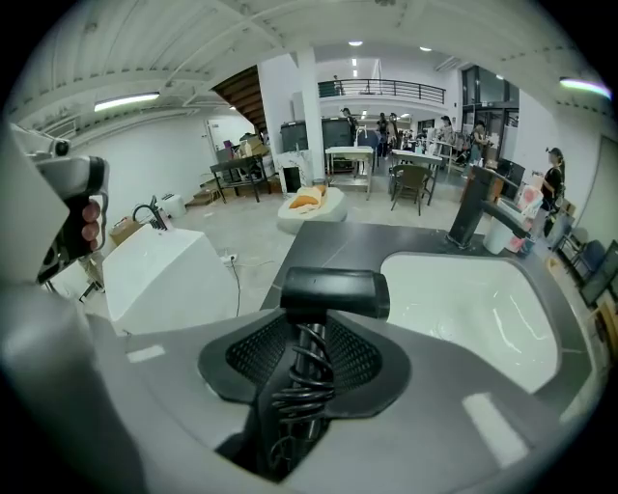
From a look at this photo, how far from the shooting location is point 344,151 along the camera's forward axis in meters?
1.95

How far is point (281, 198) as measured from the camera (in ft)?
8.92

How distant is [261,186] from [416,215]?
3.06 m

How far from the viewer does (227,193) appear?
3.40 metres

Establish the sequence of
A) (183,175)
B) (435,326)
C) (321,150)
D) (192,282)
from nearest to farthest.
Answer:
(435,326) < (192,282) < (321,150) < (183,175)

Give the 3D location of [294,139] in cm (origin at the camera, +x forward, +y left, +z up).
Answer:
(242.0, 29.3, 194.4)

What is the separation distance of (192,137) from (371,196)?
17.016 ft

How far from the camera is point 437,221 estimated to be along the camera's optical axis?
165.7 cm

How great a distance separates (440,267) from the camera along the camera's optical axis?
235 mm

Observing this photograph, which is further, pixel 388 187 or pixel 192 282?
pixel 388 187

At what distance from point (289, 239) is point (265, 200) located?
148.2cm

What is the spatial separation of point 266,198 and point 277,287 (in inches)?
113.55

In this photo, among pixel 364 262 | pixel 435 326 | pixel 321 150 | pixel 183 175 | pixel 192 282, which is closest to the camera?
pixel 435 326

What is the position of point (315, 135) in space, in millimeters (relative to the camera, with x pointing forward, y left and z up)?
(2120, -96, 1781)

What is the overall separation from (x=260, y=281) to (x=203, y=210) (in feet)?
9.36

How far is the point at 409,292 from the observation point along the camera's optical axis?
0.708ft

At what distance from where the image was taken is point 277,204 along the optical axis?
2.53 m

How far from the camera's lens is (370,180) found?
2150 mm

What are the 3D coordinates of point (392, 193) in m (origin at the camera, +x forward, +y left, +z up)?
(2.241, -1.425, 0.836)

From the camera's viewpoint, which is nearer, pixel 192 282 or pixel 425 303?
pixel 425 303

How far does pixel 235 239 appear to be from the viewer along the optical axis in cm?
183.7

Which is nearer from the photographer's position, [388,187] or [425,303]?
[425,303]

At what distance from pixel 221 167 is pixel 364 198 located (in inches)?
110.90
